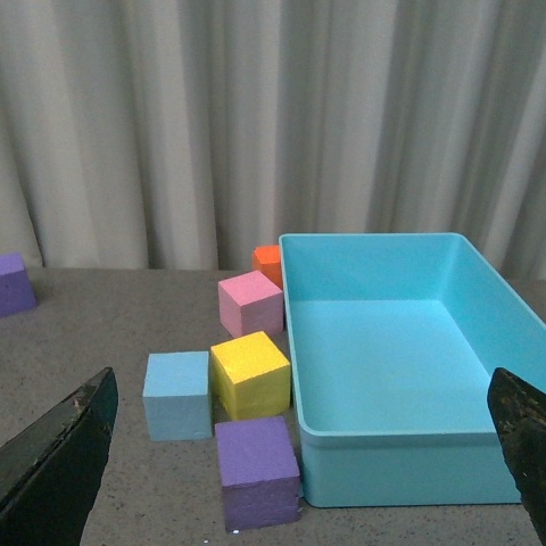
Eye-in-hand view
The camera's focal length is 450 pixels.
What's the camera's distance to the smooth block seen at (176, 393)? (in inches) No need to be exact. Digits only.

16

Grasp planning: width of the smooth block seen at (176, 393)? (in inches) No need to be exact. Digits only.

2

